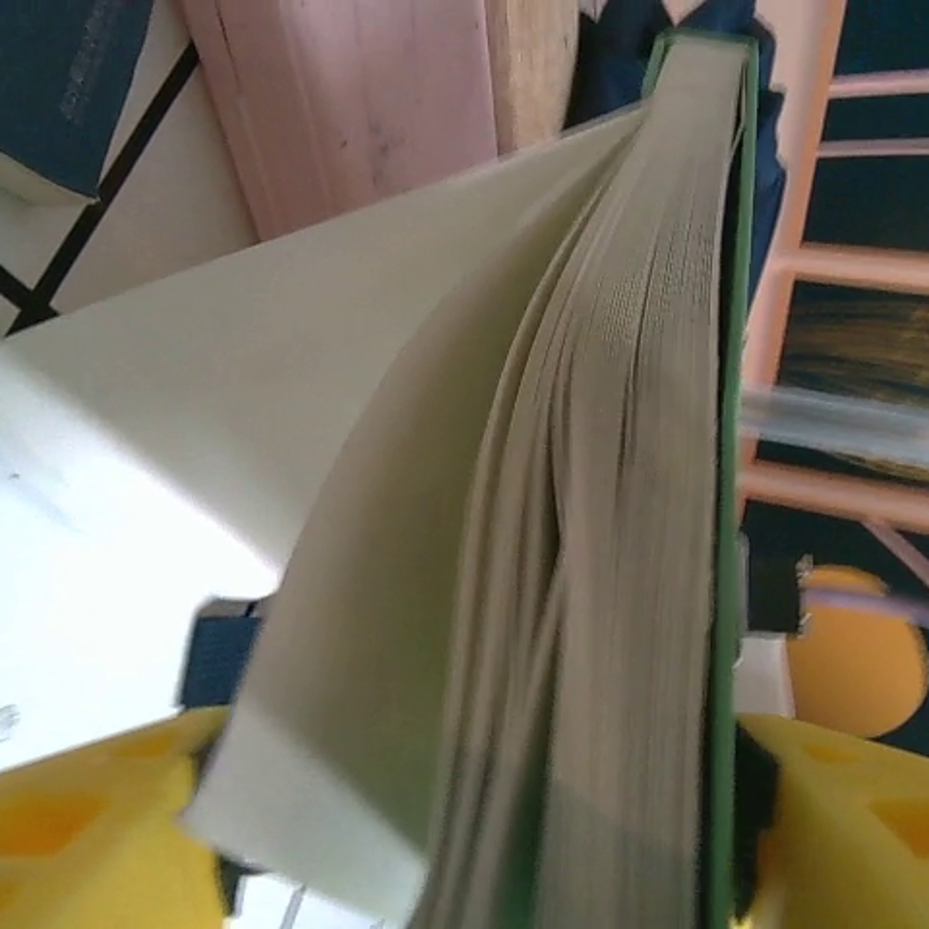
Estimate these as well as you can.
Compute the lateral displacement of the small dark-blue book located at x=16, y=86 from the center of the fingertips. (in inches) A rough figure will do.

left by 3

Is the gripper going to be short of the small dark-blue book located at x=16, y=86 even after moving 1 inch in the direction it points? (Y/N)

Y

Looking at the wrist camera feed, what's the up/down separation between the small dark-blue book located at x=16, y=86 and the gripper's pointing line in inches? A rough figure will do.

up by 3

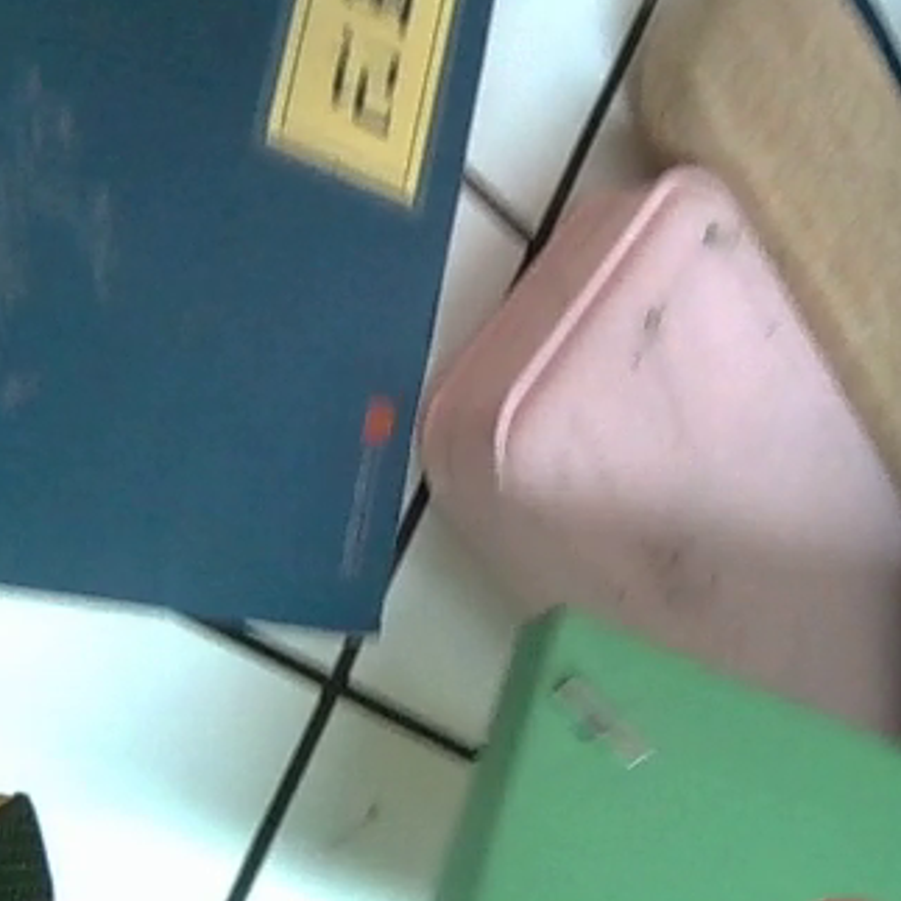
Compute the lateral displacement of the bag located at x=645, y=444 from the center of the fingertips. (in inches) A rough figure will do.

right by 1

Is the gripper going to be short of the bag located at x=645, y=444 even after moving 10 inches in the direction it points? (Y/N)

N

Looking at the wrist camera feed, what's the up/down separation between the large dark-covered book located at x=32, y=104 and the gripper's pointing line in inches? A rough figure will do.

up by 2

